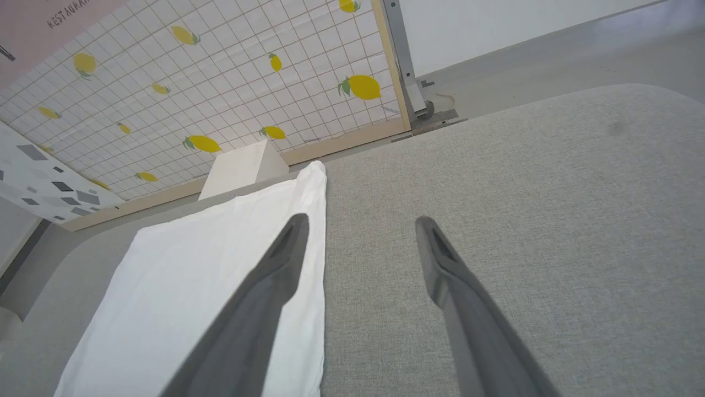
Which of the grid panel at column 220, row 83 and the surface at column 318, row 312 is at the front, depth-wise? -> It looks like the surface at column 318, row 312 is nearer.
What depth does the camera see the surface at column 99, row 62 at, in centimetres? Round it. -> Roughly 72 centimetres from the viewpoint.
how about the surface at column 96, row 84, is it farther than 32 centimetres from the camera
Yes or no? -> Yes
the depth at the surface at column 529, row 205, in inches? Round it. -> 10 inches.
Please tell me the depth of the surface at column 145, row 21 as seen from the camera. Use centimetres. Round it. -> About 65 centimetres from the camera.
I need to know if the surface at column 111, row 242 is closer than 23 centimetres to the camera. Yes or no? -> No
